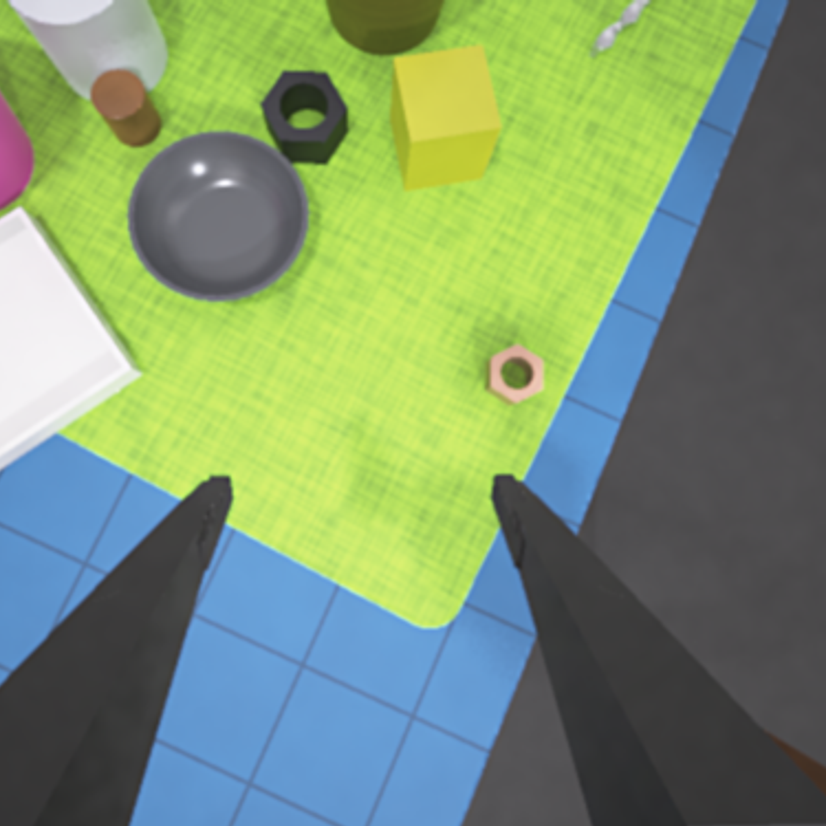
- Would moving the gripper 30 cm in its pointing direction leave it still before the nut at (x=298, y=100)? (yes/no)
- no
- Where's the cylinder at (x=98, y=38) relative to the claw, left or right?
- left
- Before grasping the nut at (x=523, y=364), should you move the gripper right? (yes/no)
- yes
- Lining up with the nut at (x=298, y=100) — what's the left/right and up/down move for the gripper? Use centimeters.
- left: 3.3 cm, up: 9.6 cm
